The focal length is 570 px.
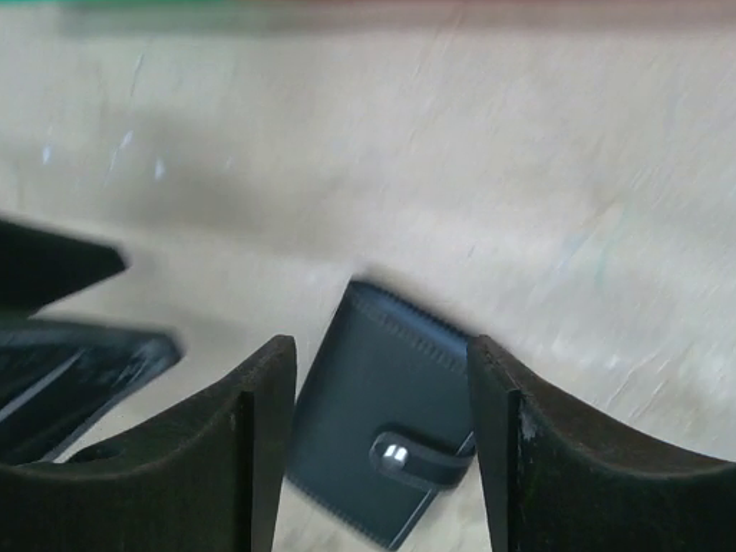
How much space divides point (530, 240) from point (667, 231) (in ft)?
0.157

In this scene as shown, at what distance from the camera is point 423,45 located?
8.23 inches

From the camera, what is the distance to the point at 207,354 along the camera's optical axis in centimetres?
29.0

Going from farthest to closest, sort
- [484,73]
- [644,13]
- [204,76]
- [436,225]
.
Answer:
[204,76], [436,225], [484,73], [644,13]

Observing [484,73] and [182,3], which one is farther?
[182,3]

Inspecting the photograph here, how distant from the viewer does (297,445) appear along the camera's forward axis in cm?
26.1

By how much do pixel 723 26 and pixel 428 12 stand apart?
9.7cm

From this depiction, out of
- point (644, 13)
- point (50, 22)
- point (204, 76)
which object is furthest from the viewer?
point (50, 22)

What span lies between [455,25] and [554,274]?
0.099 m

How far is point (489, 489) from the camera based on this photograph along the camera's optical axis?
11.7 cm

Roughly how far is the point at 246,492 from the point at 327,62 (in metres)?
0.178

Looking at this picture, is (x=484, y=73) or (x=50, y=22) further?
(x=50, y=22)

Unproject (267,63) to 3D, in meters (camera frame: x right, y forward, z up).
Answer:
(-0.041, 0.234, 0.087)

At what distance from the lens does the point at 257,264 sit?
263mm

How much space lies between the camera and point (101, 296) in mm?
307

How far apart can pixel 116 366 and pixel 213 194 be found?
0.102 m

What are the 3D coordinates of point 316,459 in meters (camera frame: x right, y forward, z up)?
(-0.024, 0.258, -0.084)

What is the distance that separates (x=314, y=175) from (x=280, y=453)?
0.143 meters

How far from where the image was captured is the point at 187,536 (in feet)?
0.223

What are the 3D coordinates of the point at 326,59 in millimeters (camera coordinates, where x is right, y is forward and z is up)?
(-16, 224, 86)

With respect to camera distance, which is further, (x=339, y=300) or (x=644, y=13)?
(x=339, y=300)

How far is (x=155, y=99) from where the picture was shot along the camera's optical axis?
259 mm

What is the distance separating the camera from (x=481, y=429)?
0.414 ft
